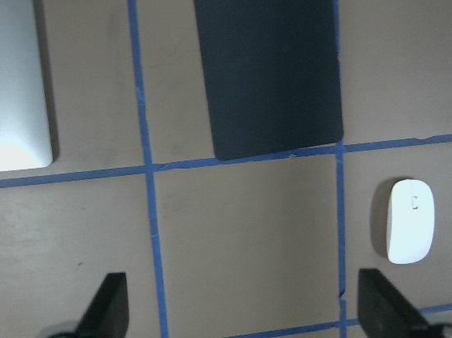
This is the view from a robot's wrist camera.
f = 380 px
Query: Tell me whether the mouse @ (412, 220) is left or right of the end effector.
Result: Right.
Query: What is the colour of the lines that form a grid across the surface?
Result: The lines are blue.
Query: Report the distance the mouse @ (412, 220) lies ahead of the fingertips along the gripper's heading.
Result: 11.8 in.
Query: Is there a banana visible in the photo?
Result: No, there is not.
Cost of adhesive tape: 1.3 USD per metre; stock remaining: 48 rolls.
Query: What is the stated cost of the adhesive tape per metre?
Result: The stated cost of the adhesive tape is 1.3 USD per metre.
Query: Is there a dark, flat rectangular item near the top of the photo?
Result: Yes, there is.
